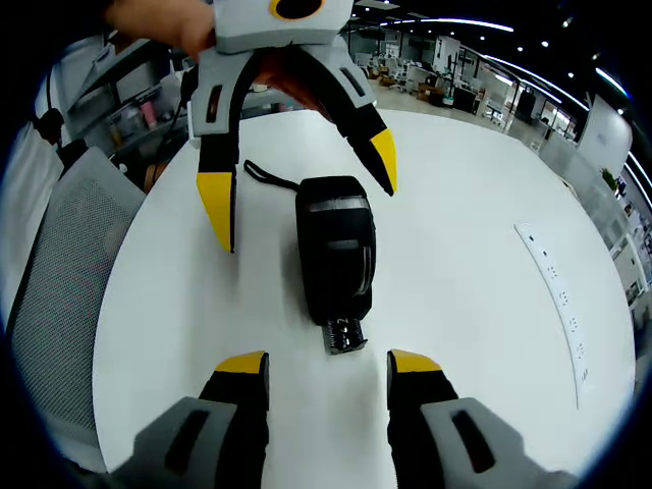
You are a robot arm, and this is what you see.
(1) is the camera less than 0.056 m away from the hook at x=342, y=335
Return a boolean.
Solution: False
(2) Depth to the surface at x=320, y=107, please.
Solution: Looks like 139 mm.
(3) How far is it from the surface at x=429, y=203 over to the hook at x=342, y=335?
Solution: 196 mm
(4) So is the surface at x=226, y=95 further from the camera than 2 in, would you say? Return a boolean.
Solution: True
